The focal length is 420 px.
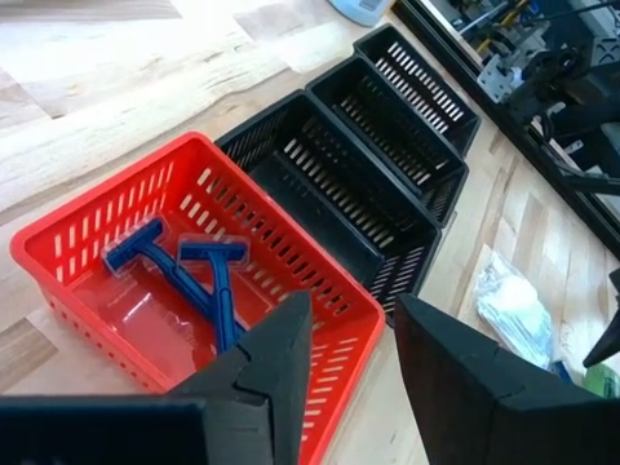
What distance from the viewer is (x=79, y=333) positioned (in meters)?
0.20

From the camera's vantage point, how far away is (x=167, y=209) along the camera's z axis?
0.25 meters

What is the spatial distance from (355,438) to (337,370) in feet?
0.21

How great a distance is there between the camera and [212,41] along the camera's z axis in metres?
0.37

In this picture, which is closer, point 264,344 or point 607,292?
point 264,344

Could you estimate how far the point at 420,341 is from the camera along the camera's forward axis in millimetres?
85

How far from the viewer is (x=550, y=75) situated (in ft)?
1.93

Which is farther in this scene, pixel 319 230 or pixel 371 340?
pixel 319 230

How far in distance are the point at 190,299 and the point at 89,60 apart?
187mm

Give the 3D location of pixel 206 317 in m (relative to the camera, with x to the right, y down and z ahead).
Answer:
(-0.058, 0.047, 0.232)

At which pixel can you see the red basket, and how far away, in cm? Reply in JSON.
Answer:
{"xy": [142, 308], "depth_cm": 22.4}

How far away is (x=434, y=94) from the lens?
0.49m

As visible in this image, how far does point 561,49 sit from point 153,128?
0.58 metres

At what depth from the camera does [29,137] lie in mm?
238

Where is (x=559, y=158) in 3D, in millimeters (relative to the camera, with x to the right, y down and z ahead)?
(419, -124, 691)

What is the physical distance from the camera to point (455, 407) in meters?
0.07

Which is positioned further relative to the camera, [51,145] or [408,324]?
[51,145]

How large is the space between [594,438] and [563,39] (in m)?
1.12
